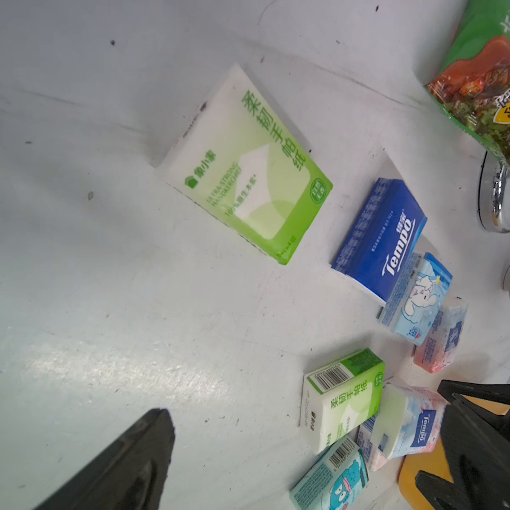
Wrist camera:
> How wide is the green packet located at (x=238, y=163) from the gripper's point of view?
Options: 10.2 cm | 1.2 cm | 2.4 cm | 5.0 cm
5.0 cm
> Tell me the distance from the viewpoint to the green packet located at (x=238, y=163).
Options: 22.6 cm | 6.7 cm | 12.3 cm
12.3 cm
